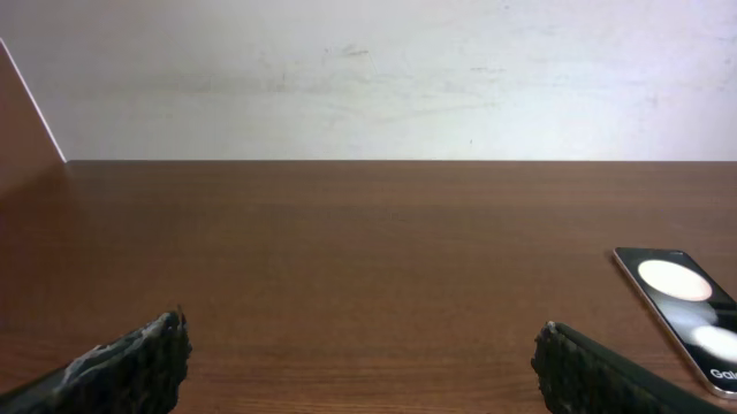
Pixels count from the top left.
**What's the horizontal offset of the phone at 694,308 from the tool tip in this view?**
28 cm to the right, more or less.

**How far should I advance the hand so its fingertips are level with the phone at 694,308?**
18 cm or so.

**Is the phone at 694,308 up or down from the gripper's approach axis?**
The gripper should go down.

